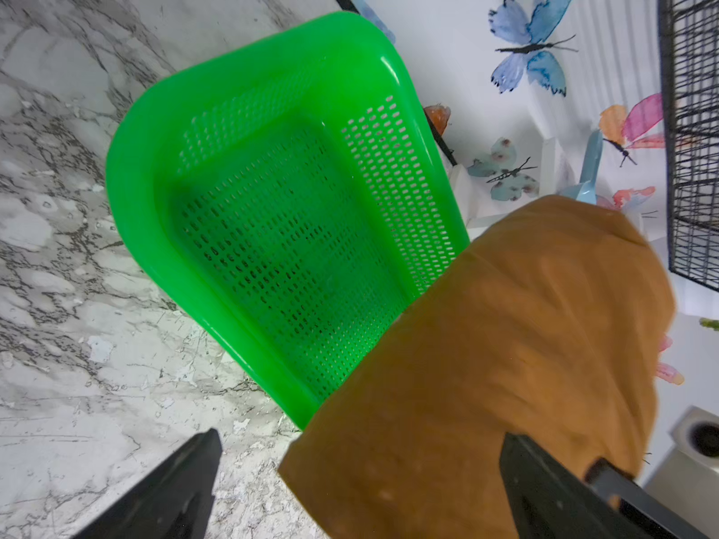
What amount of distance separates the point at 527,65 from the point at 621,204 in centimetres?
30.5

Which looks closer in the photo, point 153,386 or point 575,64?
point 153,386

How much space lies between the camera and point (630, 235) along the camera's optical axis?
213 mm

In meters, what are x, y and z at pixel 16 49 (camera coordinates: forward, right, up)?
(0.179, -0.202, 0.122)

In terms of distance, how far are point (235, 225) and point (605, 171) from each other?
0.55 meters

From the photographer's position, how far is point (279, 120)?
287mm

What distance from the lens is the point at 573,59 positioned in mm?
366

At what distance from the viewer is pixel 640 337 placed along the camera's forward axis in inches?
7.57

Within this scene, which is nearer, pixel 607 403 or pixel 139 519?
pixel 139 519

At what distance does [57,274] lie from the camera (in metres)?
0.19

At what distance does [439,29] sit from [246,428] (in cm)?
46.6

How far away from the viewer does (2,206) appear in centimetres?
17.5

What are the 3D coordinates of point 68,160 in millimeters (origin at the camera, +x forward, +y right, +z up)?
(194, -187, 66)

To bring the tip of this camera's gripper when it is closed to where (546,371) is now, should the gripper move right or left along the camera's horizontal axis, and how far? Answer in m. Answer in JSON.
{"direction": "right", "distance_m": 0.100}

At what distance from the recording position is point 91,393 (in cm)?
20.1

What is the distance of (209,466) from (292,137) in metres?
0.28

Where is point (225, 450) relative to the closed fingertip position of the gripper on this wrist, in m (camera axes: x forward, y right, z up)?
(0.167, -0.117, -0.096)

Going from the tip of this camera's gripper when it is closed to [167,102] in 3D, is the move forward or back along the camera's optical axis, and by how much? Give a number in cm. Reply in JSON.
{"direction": "forward", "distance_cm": 5.4}

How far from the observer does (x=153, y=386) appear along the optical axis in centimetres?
22.5

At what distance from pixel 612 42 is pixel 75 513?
0.62m

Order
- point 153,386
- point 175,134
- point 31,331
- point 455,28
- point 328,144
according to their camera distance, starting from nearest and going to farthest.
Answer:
point 175,134 → point 31,331 → point 153,386 → point 328,144 → point 455,28

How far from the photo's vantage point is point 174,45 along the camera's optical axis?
23.5 centimetres

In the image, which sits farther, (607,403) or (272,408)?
(272,408)

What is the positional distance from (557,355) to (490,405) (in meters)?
0.06

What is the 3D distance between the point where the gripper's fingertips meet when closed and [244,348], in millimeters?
101

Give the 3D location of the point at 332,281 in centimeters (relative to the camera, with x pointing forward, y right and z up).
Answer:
(33.5, -3.0, -1.3)

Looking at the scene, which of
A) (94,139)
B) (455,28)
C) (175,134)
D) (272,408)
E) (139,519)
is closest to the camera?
(139,519)
